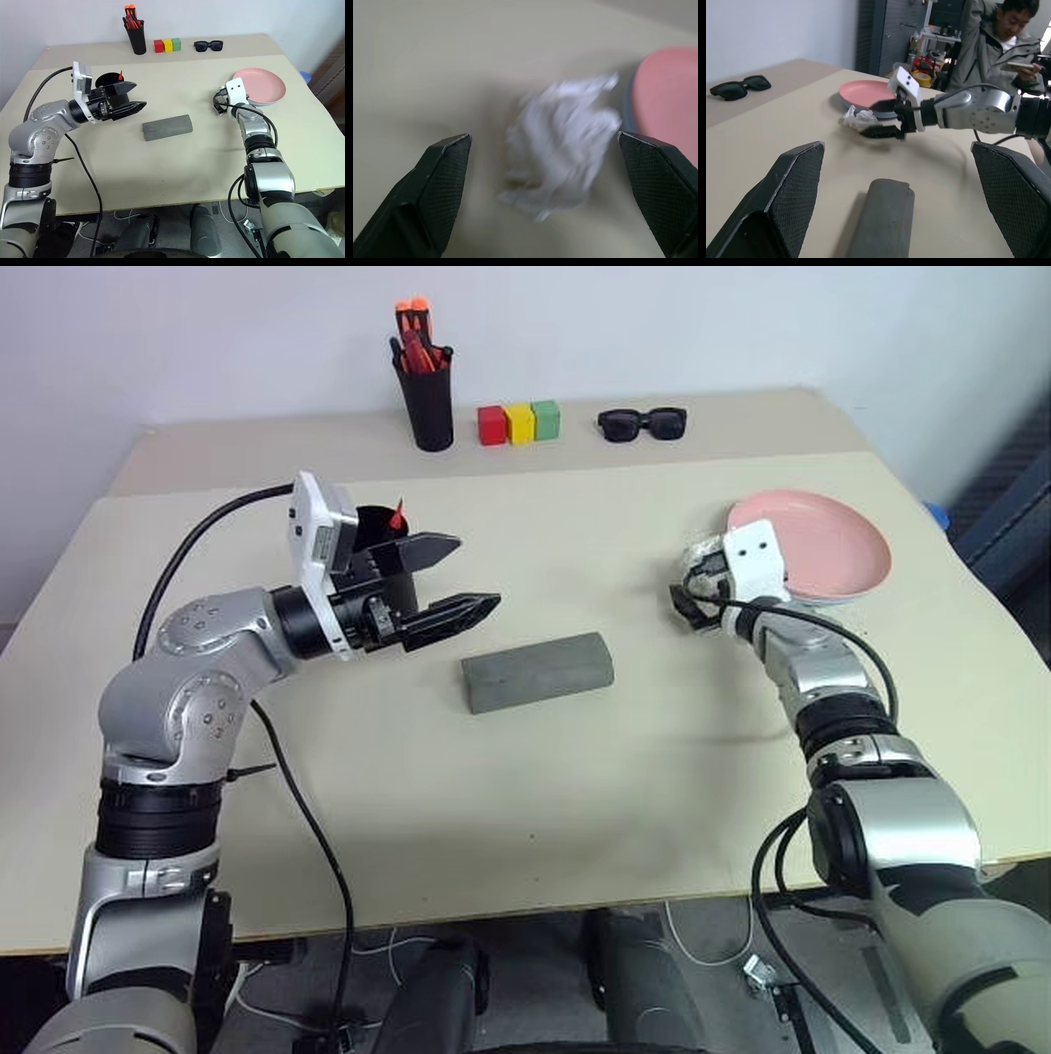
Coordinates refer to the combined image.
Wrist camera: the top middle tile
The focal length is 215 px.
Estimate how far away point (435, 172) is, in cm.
6.5
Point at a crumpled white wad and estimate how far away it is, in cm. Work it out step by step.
Location: (560, 142)
Opposite edges: (516, 119), (603, 159)
Size in pixels = √((603 − 516)² + (159 − 119)²) = 96 px
True size ≈ 4.8 cm
Depth = focal length × true size ÷ size in pixels = 215 × 4.8 ÷ 96 = 10.8 cm
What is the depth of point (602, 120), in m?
0.10
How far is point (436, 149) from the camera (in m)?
0.07
